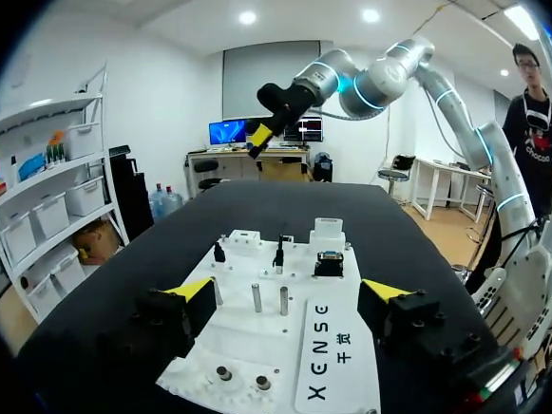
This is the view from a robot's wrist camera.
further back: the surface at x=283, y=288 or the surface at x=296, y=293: The surface at x=296, y=293
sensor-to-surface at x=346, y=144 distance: 279.3 centimeters
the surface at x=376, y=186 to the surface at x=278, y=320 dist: 74.0 centimeters
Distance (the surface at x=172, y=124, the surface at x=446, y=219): 412.2 centimeters
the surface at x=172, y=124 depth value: 225.6 centimeters
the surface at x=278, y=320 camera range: 19.5 centimeters
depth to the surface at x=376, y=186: 76.5 centimeters
